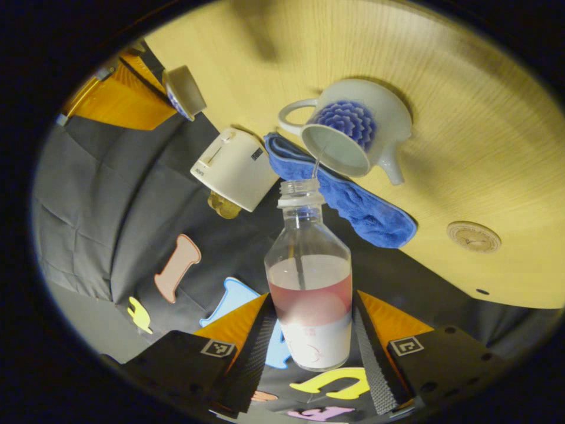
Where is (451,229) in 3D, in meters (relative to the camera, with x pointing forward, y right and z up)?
(0.202, 0.257, -0.030)

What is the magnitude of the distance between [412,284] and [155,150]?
2.956 feet

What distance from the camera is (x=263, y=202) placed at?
0.54m

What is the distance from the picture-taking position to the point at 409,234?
0.949 feet

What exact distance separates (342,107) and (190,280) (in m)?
0.58

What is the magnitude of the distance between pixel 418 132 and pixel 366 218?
249 millimetres

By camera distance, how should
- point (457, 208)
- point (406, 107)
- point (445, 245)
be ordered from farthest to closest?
point (445, 245), point (457, 208), point (406, 107)

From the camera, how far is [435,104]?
0.271ft

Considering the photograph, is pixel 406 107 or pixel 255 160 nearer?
pixel 406 107

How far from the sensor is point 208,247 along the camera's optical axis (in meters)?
0.49

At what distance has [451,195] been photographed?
0.514ft

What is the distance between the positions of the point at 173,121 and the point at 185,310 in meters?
0.68

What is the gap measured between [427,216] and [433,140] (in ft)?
0.55

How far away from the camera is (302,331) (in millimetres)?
100

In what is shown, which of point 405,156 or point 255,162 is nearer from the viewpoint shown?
point 405,156

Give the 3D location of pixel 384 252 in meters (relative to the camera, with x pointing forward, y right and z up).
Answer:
(0.467, 0.286, -0.133)

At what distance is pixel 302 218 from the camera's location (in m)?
0.11

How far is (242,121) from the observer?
33.8 centimetres

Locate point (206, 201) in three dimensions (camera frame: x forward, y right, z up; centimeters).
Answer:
(49.7, -21.4, 3.3)

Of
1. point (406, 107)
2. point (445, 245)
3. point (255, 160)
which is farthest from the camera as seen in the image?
point (255, 160)

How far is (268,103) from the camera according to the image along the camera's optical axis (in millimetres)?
228

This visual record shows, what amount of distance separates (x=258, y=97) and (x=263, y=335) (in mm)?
303
